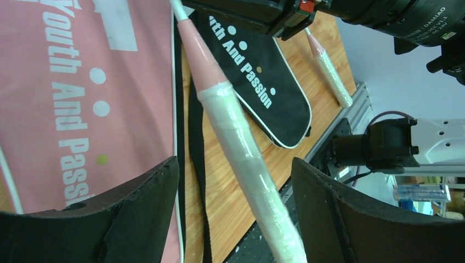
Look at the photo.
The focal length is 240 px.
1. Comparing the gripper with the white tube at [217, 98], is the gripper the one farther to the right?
yep
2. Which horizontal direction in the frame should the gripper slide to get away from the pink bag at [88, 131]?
right
